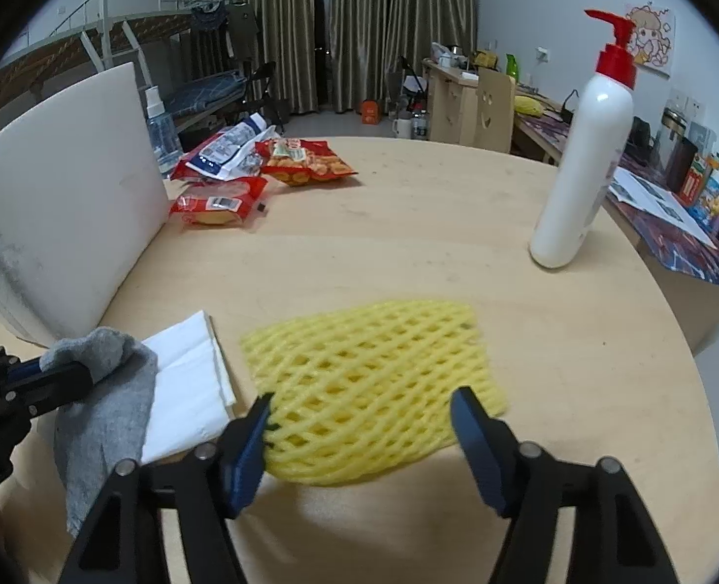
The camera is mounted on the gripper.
**Question:** Please report the distance between the lens and the sock seen at (115, 395). (Unit: cm) Round it.
**Answer:** 11 centimeters

**Question:** Give the depth of the white pump bottle seen at (588, 164) relative to the camera. (Unit: cm) Round it.
**Answer:** 13 centimeters

**Question:** Give the depth of the point at (181, 385) relative to the camera. (Unit: cm) Round it.
**Answer:** 12 centimeters

**Question:** Estimate how far from the lens the point at (180, 179) is. (Unit: cm) Round it.
**Answer:** 28 centimeters

